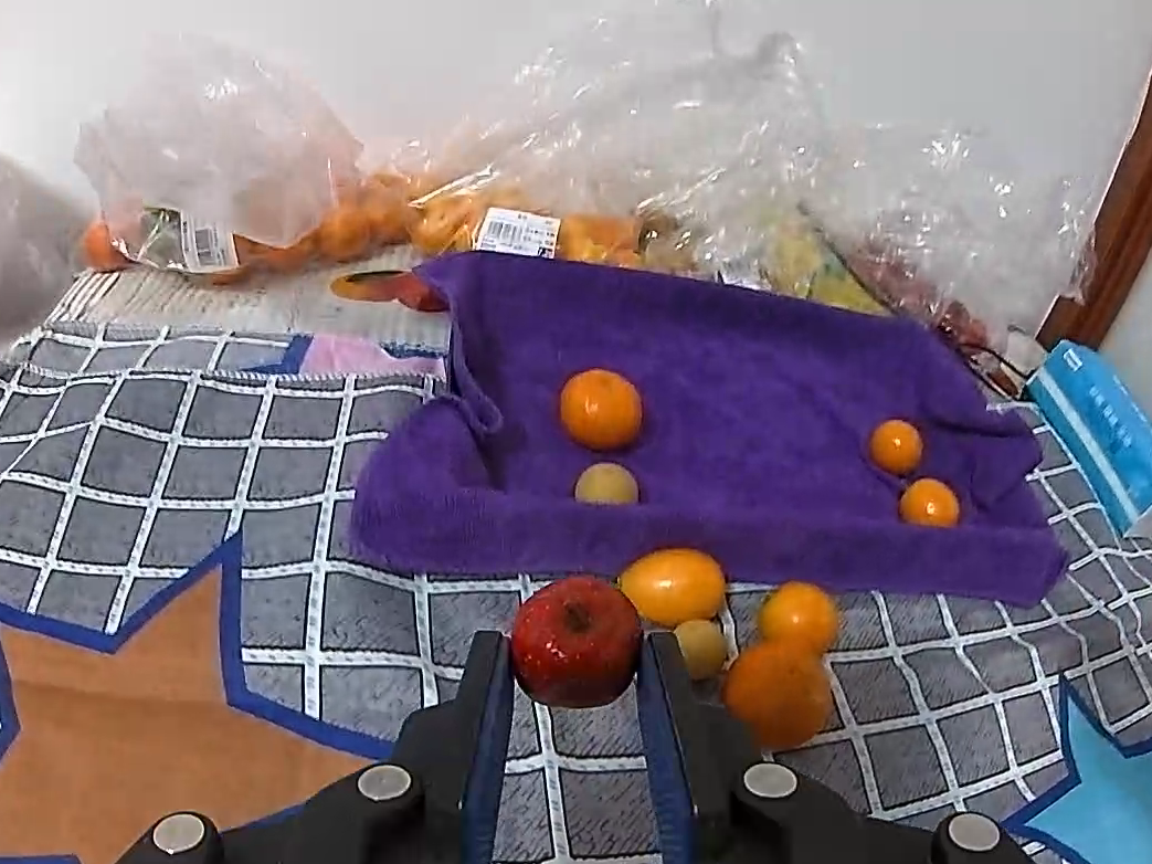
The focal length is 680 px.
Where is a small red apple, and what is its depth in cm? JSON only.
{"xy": [577, 642], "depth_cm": 11.3}
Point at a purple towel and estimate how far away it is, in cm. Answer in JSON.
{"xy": [729, 388], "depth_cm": 39.8}
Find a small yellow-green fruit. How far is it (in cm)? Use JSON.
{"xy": [608, 484], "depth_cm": 29.0}
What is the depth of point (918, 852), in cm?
6.4
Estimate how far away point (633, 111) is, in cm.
43.0
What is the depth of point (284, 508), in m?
0.274
